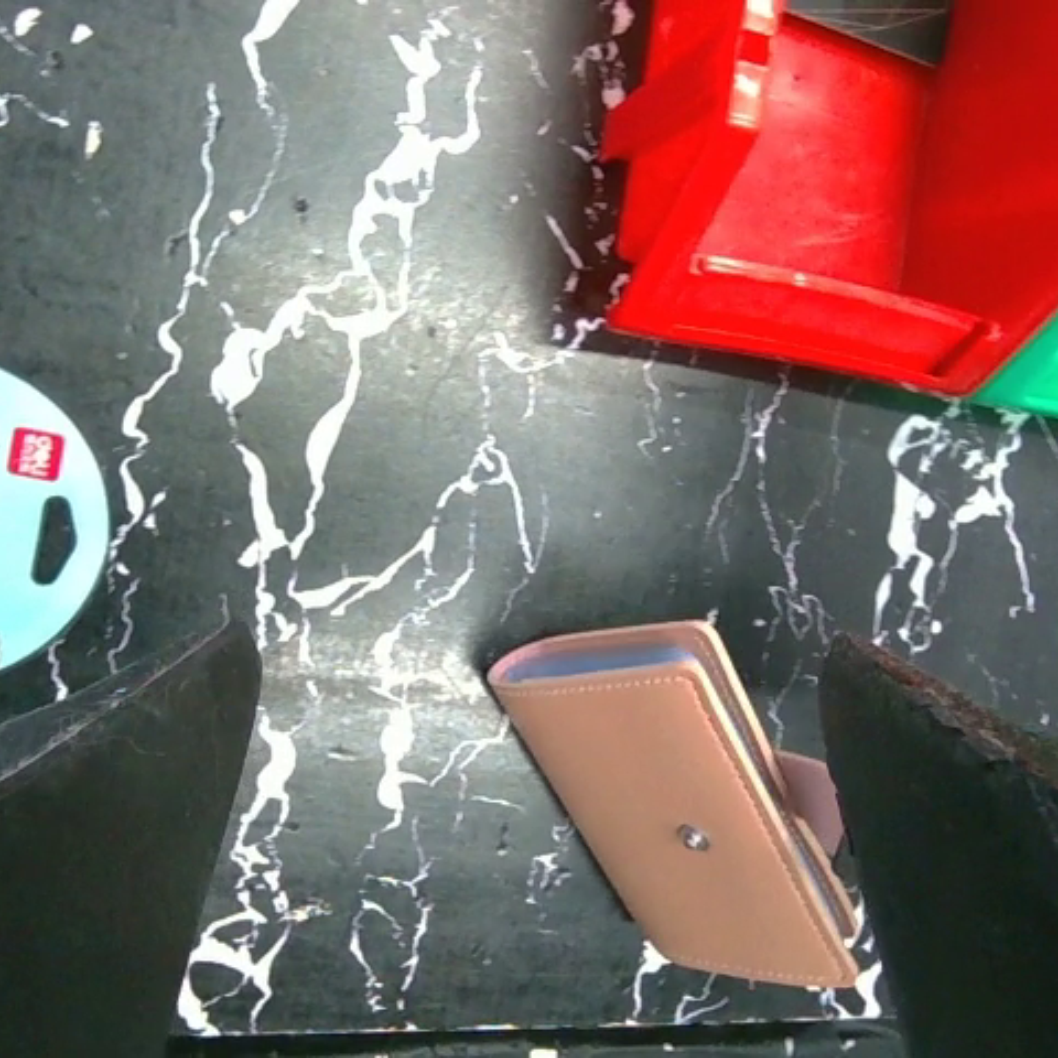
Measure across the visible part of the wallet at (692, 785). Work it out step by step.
Real span ≈ 11.3 cm
Edge pixels: (598, 630), (815, 986)
Span in pixels = sqrt((815 - 598)^2 + (986 - 630)^2) = 417 px
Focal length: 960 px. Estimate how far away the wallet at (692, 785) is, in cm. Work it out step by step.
Depth = focal length * real span / span in pixels = 960 * 11.3 / 417 = 26.0 cm
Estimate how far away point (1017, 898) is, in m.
0.09
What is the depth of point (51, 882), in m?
0.09
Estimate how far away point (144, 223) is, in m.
0.24
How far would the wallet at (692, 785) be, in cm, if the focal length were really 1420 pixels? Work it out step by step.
Depth = focal length * real span / span in pixels = 1420 * 11.3 / 417 = 38.5 cm
